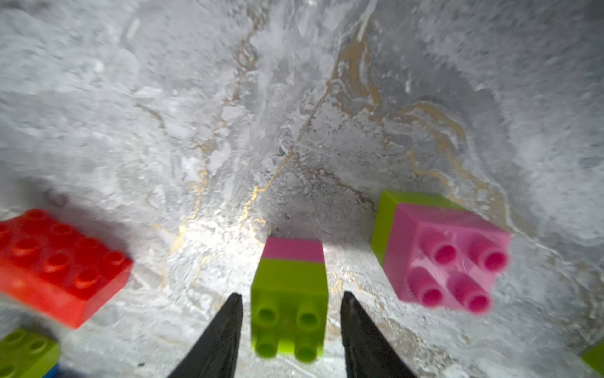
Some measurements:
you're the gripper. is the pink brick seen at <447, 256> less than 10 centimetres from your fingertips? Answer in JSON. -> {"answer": true}
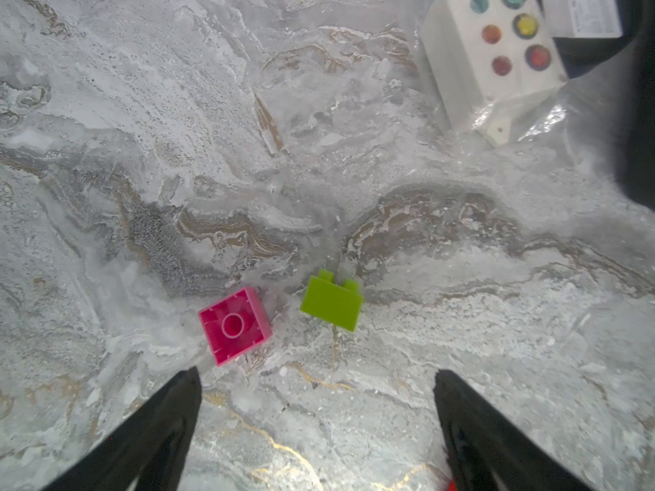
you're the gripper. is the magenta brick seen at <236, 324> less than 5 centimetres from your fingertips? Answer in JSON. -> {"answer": false}
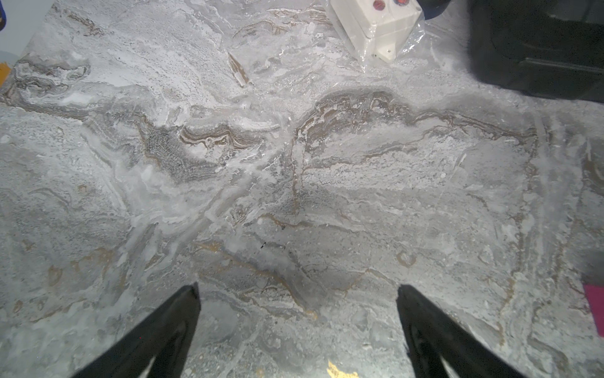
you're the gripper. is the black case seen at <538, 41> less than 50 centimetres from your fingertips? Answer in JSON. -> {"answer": true}
